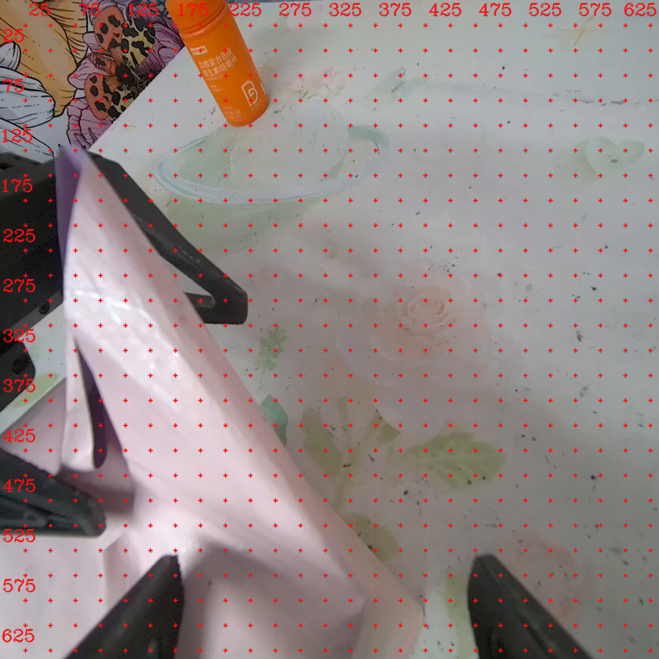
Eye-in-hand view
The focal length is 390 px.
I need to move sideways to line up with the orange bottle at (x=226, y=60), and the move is 9 cm to the left.
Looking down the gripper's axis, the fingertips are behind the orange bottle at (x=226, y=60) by 39 cm.
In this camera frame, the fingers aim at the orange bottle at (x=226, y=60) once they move up.
